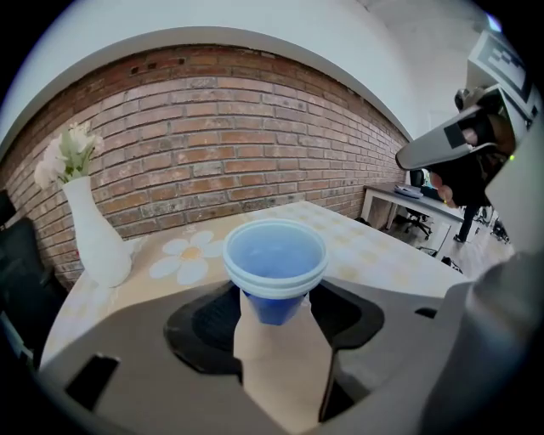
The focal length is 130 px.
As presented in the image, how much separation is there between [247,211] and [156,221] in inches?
15.88

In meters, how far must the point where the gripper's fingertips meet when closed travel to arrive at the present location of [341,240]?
0.23

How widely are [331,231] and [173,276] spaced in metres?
0.37

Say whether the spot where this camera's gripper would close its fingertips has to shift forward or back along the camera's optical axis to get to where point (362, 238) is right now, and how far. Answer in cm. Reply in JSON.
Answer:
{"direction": "forward", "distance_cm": 17.0}

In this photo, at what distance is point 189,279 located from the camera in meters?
0.19

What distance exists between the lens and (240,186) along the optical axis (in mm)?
544

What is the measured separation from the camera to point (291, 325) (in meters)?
0.13

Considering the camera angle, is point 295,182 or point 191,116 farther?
point 295,182

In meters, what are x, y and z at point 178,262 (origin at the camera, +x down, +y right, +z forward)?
(0.095, -0.192, 0.222)

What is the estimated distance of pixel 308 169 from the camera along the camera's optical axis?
2.194ft

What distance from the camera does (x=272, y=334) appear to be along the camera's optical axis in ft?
0.39

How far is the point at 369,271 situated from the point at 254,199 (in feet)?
1.68

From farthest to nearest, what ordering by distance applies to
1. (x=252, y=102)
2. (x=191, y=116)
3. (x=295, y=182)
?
(x=295, y=182) > (x=252, y=102) > (x=191, y=116)

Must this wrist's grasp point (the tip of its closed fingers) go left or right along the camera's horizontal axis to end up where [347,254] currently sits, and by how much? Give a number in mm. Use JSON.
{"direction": "right", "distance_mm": 144}

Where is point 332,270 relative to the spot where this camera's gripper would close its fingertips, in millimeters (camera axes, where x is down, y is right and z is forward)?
(41, 97, 94)

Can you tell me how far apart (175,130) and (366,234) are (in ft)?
2.32

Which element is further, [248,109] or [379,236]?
[248,109]

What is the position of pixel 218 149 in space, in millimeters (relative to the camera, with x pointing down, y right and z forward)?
(-263, -211, 452)

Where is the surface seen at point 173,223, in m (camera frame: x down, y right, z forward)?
(0.030, -0.416, 0.464)

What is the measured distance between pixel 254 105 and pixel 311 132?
1.054 feet

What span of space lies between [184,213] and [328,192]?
0.81m

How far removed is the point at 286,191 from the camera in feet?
2.15

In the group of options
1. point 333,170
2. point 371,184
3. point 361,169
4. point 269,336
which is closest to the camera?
point 269,336

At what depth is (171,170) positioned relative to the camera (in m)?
0.40

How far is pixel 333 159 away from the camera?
72.2 cm

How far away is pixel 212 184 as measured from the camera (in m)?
0.49

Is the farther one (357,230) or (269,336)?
(357,230)
